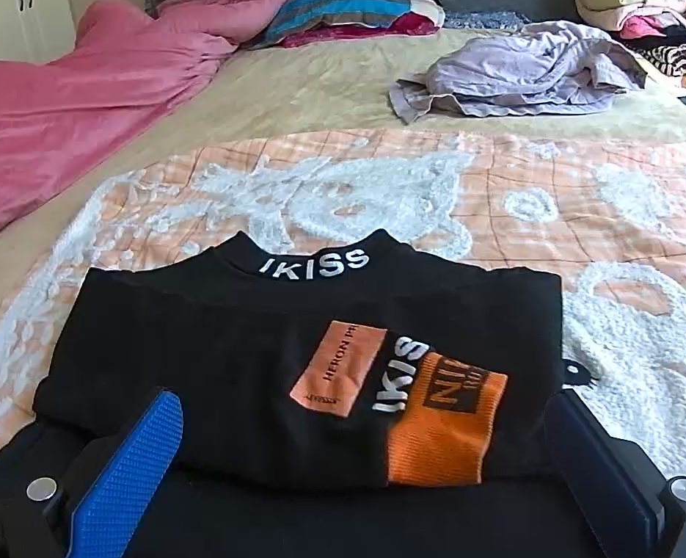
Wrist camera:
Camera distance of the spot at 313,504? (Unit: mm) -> around 215mm
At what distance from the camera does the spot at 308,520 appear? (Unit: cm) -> around 20.6cm
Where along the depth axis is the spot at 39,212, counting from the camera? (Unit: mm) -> around 649mm
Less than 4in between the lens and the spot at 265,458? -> no
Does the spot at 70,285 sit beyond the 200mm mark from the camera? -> yes
